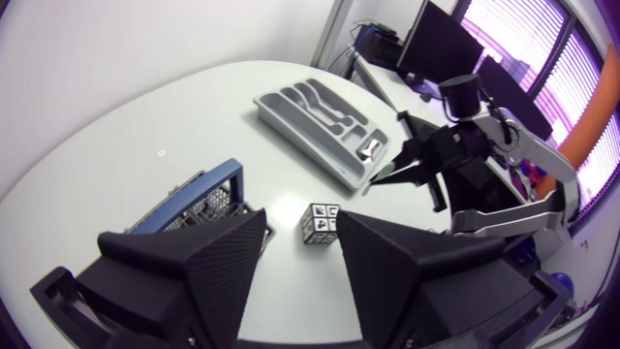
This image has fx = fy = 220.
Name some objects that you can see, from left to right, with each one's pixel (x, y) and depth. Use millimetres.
1. blue and gray dish rack: [204, 192], 190 mm
2. gray cutlery tray: [311, 115], 591 mm
3. black and white cube: [319, 221], 381 mm
4. black computer monitor: [437, 48], 988 mm

